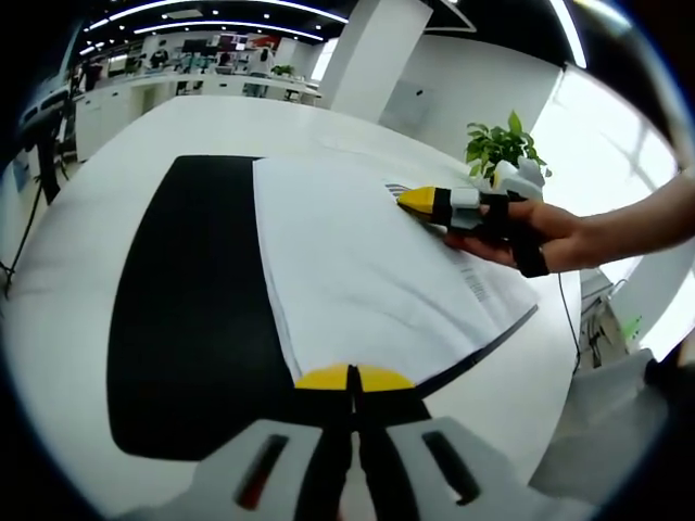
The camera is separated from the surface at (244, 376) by 99 millimeters.
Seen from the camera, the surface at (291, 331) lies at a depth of 127 millimeters.
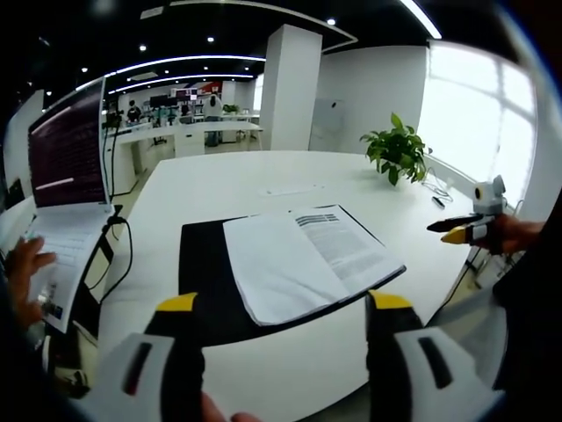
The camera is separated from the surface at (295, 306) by 284 millimeters.
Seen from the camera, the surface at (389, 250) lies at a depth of 433 millimeters.
